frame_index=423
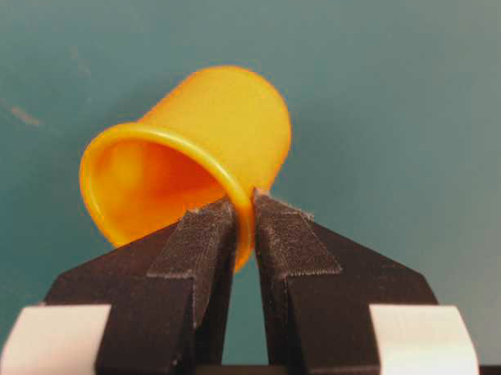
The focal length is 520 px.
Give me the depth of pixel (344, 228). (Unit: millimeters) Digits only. 282
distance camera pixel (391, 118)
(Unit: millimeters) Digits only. 258
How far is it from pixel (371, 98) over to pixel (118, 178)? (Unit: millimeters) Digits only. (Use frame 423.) 139
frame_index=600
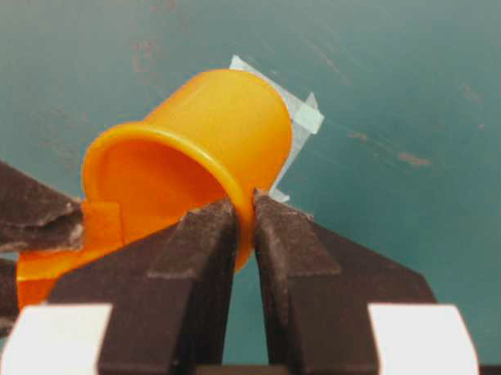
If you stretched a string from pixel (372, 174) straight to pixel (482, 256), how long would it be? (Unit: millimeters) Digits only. 78
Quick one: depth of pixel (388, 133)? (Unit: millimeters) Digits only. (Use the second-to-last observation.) 260
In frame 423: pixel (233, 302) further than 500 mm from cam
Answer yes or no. no
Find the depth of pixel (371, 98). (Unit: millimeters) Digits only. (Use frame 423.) 258
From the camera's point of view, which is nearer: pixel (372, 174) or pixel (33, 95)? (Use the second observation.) pixel (372, 174)
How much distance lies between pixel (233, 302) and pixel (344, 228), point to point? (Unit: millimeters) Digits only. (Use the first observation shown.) 77
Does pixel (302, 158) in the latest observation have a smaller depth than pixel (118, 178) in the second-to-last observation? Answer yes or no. no
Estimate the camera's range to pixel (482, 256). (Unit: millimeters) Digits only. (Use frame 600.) 301
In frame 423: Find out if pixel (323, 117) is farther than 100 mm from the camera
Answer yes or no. yes
